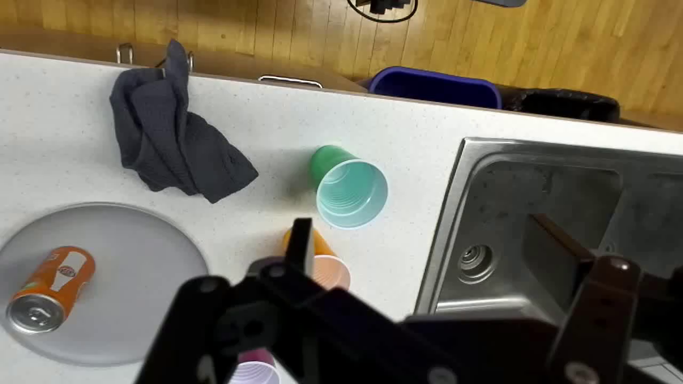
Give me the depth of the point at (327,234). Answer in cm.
61.3 centimetres.
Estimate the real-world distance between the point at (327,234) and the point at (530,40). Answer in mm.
1378 millimetres.
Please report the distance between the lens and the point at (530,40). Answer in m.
1.552 metres.
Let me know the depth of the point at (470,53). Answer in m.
1.504 metres.
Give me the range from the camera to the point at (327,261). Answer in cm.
53.5 centimetres.
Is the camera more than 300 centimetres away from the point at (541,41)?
No.
